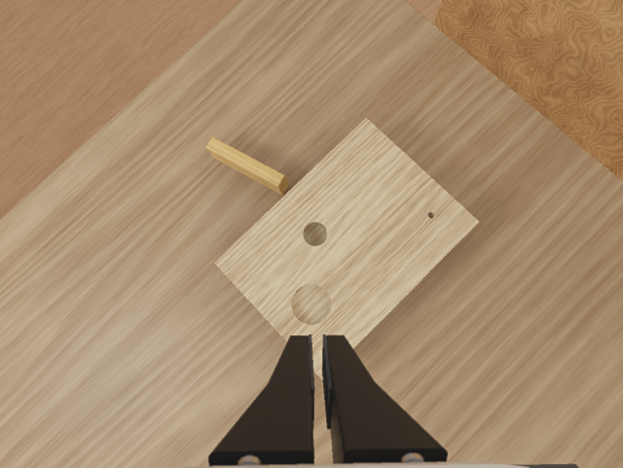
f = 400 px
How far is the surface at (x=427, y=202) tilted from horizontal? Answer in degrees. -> ~0°
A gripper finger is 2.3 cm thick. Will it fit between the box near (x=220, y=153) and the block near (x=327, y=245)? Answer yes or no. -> no
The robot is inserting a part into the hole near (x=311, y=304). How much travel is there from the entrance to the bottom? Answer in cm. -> ~0.6 cm
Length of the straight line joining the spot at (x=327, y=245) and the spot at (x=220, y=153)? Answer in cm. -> ~11.1 cm
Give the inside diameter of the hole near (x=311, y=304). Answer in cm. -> ~2.6 cm
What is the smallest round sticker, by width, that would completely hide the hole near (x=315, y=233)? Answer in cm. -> ~1.7 cm
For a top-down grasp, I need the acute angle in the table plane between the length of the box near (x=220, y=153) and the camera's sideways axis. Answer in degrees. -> ~30°
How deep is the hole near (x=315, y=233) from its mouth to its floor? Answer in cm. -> ~1.2 cm
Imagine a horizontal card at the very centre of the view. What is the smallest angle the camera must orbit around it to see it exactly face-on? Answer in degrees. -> ~10°
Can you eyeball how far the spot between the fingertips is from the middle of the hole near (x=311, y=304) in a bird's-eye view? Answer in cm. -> ~1.8 cm
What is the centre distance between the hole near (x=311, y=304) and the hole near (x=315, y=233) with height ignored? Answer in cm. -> ~4.7 cm
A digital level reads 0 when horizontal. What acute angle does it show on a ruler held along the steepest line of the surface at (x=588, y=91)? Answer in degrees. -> ~90°
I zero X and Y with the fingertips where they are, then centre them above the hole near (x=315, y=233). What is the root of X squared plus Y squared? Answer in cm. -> ~6.3 cm
